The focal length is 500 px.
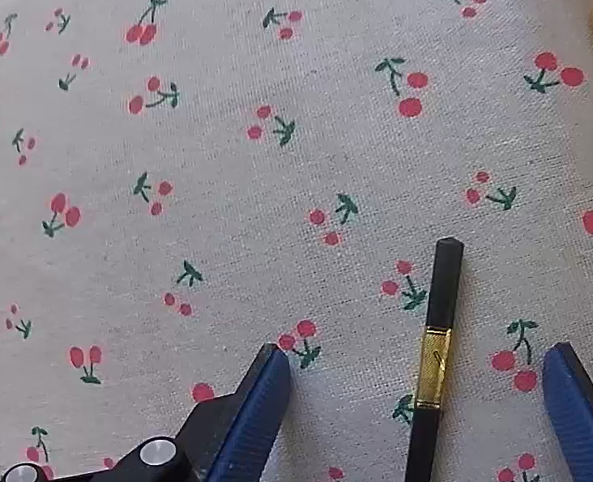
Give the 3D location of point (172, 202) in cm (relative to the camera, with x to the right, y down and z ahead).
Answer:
(-3.5, -1.1, 13.8)

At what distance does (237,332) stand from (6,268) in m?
0.089

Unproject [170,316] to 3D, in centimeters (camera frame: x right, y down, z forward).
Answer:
(-3.5, 2.0, 13.4)

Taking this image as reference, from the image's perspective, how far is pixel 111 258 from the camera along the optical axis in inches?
5.53

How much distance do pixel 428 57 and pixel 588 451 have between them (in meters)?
0.106

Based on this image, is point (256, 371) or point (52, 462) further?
point (52, 462)

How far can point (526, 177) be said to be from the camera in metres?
0.117

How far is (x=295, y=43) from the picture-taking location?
0.446 feet

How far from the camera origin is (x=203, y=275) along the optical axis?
0.437ft

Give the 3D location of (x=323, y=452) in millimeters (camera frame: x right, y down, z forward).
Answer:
(5, 54, 121)

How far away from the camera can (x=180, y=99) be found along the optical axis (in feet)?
0.465

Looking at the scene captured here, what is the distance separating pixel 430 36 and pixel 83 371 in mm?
140

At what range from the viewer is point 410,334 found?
11.9 cm

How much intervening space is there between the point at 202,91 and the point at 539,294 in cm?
10.8

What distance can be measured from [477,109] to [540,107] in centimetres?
1.7

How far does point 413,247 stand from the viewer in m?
0.122

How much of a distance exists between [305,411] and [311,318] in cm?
2.4

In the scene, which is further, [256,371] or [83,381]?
[83,381]

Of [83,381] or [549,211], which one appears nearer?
[549,211]

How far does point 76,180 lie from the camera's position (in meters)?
0.147

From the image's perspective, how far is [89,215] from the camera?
0.473 feet
